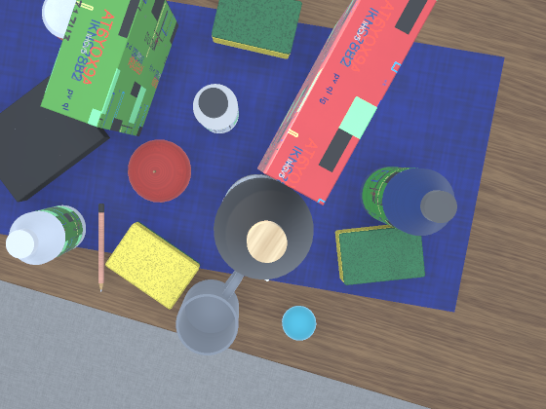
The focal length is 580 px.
**Question:** In this picture, how far from the camera is pixel (448, 347)?
a. 0.772 m b. 1.165 m
**Answer:** a. 0.772 m

**Question:** I want to know how far the bottle at (262, 228) is from the camera.
a. 0.291 m b. 0.132 m c. 0.432 m d. 0.196 m
**Answer:** c. 0.432 m

**Question:** Estimate the distance between the camera and the sponge at (378, 254).
a. 1.245 m b. 0.718 m
**Answer:** b. 0.718 m

**Question:** What is the true 3D distance from the bottle at (262, 228) to the sponge at (378, 254)?
a. 0.041 m b. 0.161 m c. 0.320 m d. 0.081 m
**Answer:** c. 0.320 m

